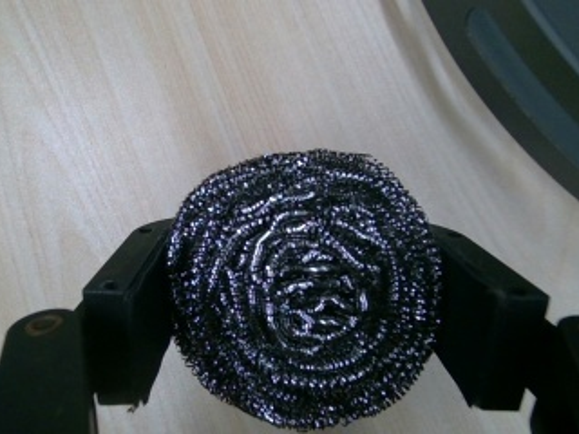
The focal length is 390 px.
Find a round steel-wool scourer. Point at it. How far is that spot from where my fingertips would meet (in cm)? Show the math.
Where the fingertips would meet: pixel (285, 239), depth ≈ 11.2 cm
Round steel-wool scourer: pixel (304, 254), depth ≈ 6.3 cm
Ahead = object depth - fingertip depth = 6.3 - 11.2 = -4.9 cm
Right of the fingertips ≈ -0.1 cm
Down from the fingertips ≈ -0.1 cm
Straight-line distance = sqrt(ahead^2 + right^2 + down^2) = sqrt((-4.9)^2 + (-0.1)^2 + (-0.1)^2) = 4.9 cm
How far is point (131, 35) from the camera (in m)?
0.156
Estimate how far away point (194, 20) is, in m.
0.156
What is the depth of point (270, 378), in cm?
6.5
